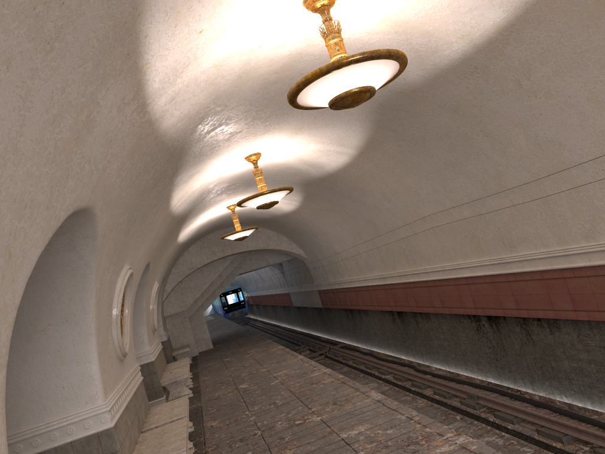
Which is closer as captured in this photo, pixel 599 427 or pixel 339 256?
pixel 599 427

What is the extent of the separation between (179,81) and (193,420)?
6.51m

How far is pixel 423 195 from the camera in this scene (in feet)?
29.3

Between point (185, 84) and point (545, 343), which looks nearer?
point (185, 84)

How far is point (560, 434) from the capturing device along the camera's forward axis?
6.44 meters

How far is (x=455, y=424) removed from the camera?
27.3ft

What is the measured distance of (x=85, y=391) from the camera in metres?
5.20

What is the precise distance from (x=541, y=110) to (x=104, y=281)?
4.98 m

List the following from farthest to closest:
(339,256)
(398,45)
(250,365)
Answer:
(339,256), (250,365), (398,45)

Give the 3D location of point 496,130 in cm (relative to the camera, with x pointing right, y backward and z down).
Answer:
(234, -633, -116)

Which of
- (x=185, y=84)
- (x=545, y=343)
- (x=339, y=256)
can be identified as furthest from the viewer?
(x=339, y=256)

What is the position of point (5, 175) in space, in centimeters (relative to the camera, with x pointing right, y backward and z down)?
(-133, -234, -23)

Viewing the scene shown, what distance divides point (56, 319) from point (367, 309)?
10.5m

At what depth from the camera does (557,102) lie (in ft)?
17.5

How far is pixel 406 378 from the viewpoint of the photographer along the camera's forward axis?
11.2m

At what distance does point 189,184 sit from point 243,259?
12578mm

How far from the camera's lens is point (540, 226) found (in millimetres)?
6773

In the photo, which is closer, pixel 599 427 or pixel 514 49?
pixel 514 49

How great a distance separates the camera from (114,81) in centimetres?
320

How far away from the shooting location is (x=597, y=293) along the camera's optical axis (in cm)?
620

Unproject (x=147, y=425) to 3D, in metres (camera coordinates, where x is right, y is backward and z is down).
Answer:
(-2.10, -7.10, 2.69)

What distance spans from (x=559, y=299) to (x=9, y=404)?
649 centimetres

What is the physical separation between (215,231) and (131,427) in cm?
1209
